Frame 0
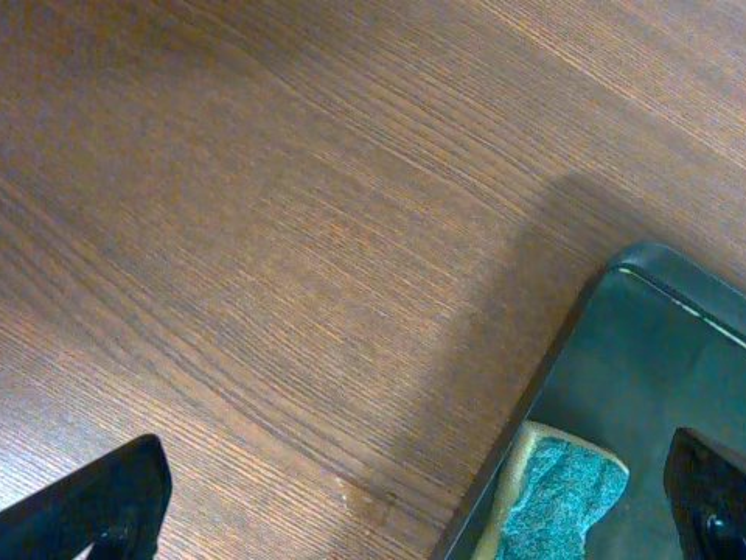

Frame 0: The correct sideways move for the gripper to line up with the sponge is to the right.
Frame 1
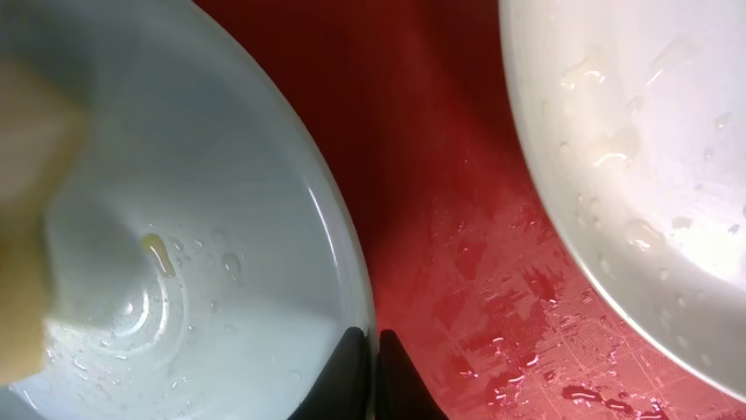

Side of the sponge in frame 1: left.
